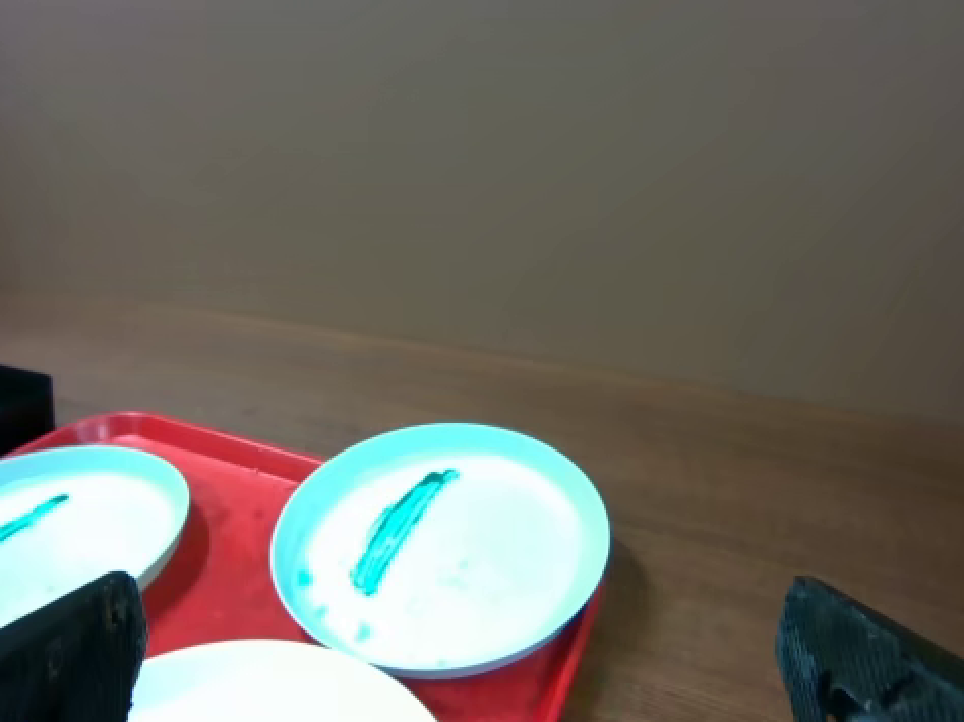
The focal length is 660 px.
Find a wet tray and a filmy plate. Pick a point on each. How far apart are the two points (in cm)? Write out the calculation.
Wet tray: at (212, 598), depth ≈ 34.9 cm
Filmy plate: at (438, 556), depth ≈ 36.6 cm
Offset in the image plane ≈ 12.1 cm
Depth offset = 36.6 - 34.9 = 1.7 cm
Total distance = sqrt(offset in the image plane^2 + depth offset^2) = sqrt(12.1^2 + 1.7^2) = 12.2 cm
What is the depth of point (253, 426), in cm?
52.5
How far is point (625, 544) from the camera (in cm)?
39.6
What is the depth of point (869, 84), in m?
0.47
